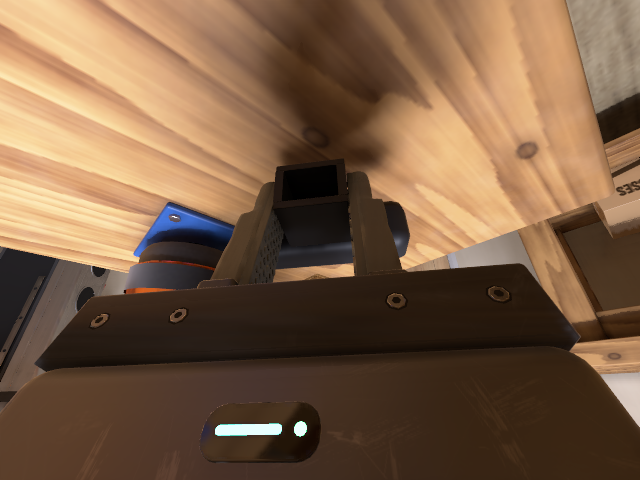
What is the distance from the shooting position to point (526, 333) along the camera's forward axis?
50 mm

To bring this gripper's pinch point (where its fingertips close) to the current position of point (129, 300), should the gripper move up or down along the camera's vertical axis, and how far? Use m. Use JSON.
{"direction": "down", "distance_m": 0.041}

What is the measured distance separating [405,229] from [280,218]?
69 mm

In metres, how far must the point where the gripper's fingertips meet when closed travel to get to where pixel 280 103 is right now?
0.08

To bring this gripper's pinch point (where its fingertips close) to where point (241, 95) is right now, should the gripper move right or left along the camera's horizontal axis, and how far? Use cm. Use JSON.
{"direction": "left", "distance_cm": 4.8}

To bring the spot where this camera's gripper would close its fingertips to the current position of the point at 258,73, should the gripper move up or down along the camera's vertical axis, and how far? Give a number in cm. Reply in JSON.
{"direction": "up", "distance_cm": 7.4}

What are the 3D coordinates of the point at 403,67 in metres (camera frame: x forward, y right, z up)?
(0.164, 0.050, 0.102)

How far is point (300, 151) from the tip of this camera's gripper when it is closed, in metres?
0.08

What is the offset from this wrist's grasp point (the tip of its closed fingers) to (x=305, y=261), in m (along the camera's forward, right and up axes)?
(0.013, -0.006, -0.038)

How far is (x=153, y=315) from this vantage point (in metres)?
0.07

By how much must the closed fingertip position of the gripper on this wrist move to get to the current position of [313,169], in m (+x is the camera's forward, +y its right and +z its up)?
(-0.015, -0.001, 0.009)

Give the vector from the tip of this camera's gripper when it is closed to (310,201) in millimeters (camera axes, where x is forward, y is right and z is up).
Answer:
(-27, -2, -8)

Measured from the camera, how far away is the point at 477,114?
0.634 ft

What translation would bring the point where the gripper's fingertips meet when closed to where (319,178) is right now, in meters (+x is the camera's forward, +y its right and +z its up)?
(-0.010, 0.002, 0.006)

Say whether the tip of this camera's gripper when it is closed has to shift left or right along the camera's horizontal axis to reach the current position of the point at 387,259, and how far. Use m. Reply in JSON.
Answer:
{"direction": "right", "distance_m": 0.024}

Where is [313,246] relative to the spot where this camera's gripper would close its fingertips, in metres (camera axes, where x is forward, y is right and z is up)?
(0.004, -0.001, -0.029)

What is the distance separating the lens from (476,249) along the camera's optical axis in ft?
5.60

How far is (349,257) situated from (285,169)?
2.41 inches

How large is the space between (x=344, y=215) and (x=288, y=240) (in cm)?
3.5

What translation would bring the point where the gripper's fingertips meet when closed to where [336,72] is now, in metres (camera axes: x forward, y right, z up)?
(0.015, 0.012, 0.075)
